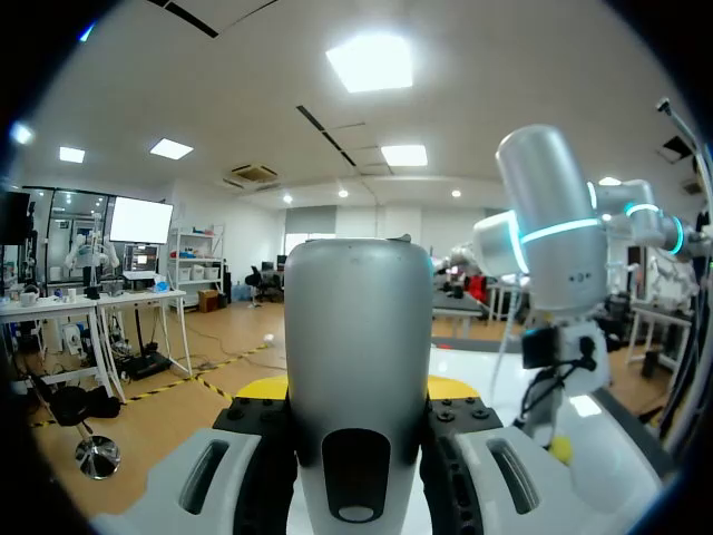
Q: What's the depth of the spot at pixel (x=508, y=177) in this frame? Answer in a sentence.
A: Looking through the camera, the spot at pixel (x=508, y=177) is about 19.8 centimetres away.
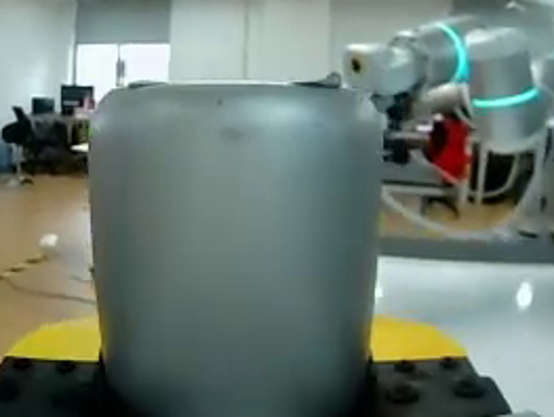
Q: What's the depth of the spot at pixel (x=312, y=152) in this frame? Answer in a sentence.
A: Looking through the camera, the spot at pixel (x=312, y=152) is about 7.1 centimetres away.
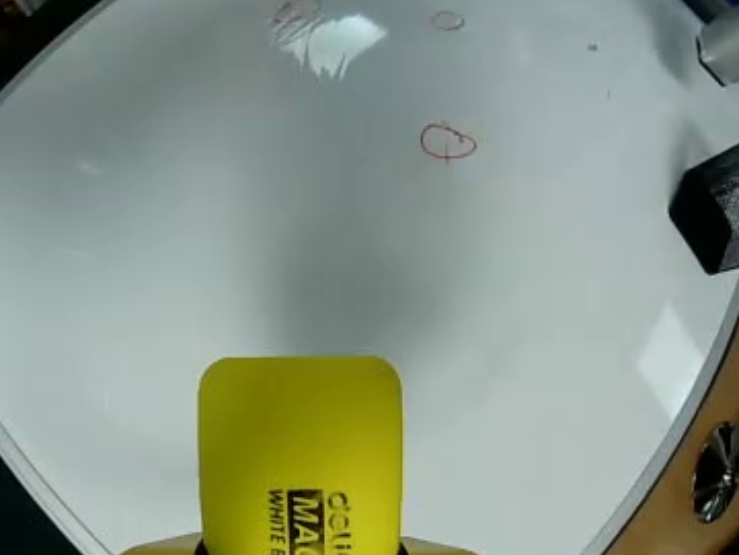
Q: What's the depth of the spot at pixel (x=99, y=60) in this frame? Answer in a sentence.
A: Looking through the camera, the spot at pixel (x=99, y=60) is about 25.9 centimetres away.
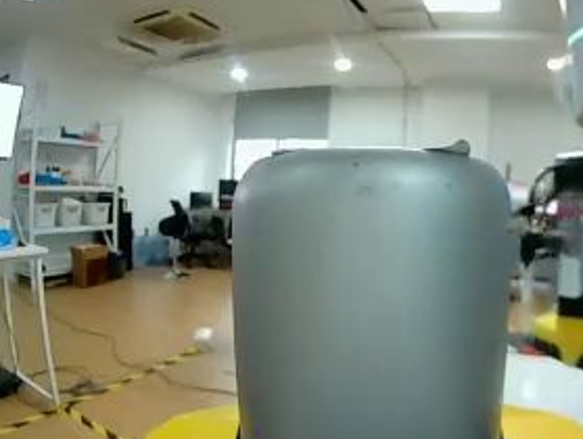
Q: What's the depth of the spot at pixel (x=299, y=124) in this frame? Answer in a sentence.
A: Looking through the camera, the spot at pixel (x=299, y=124) is about 556.2 centimetres away.
